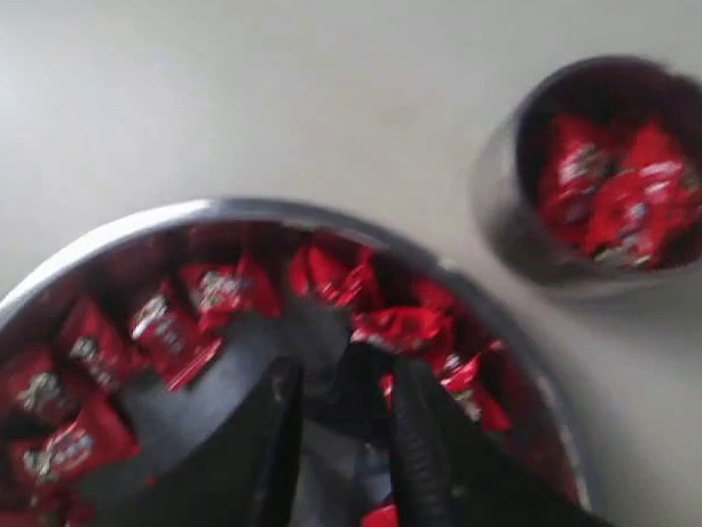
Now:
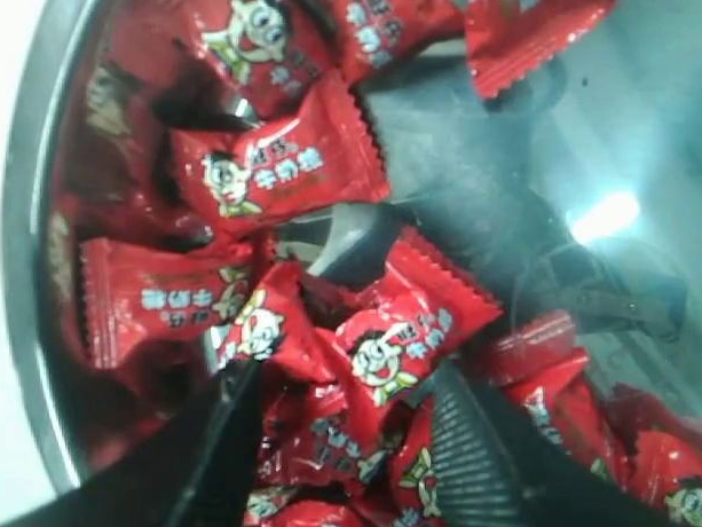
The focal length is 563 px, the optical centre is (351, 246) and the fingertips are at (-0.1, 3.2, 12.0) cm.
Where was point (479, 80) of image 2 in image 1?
[170, 381]
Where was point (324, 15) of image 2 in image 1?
[85, 369]
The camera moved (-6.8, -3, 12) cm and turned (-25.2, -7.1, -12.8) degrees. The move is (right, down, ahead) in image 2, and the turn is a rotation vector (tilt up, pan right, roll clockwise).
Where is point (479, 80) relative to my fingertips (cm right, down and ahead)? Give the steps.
Match in image 1: (170, 381)
Lens distortion: small
Without the rotation = (170, 381) rotated by (25.2, 7.1, 12.8) degrees = (247, 96)
Parallax in x = 247 - 479 = -232 px
Pixels from centre = 247 - 351 = -104 px
Depth = (focal length · move right - pixels from centre · move ahead) / parallax = (563 · (-6.8) - (-104) · 12) / (-232) = (-3828.4 - (-1248)) / (-232) = -2580.4 / (-232) = 11.1 cm
Right of the camera = (x - centre x) · depth / focal length = (479 - 351) · 11.1 / 563 = 2.5 cm
Down from the camera = (y - centre y) · depth / focal length = (80 - 246) · 11.1 / 563 = -3.3 cm
From the fingertips = (right, down, depth) - fingertips = (2.5, -3.3, 11.1) - (-0.1, 3.2, 12.0) = (2.6, -6.5, -0.9) cm
Is that point where the fingertips would close? no
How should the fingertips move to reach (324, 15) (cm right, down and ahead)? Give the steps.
Match in image 1: (85, 369)
Lens distortion: small
Without the rotation = (85, 369) rotated by (25.2, 7.1, 12.8) degrees = (169, 66)
Parallax in x = 169 - 324 = -155 px
Pixels from centre = 169 - 351 = -182 px
Depth = (focal length · move right - pixels from centre · move ahead) / parallax = (563 · (-6.8) - (-182) · 12) / (-155) = (-3828.4 - (-2184)) / (-155) = -1644.4 / (-155) = 10.6 cm
Right of the camera = (x - centre x) · depth / focal length = (324 - 351) · 10.6 / 563 = -0.5 cm
Down from the camera = (y - centre y) · depth / focal length = (15 - 246) · 10.6 / 563 = -4.3 cm
From the fingertips = (right, down, depth) - fingertips = (-0.5, -4.3, 10.6) - (-0.1, 3.2, 12.0) = (-0.4, -7.5, -1.4) cm
Is that point where the fingertips would close? no
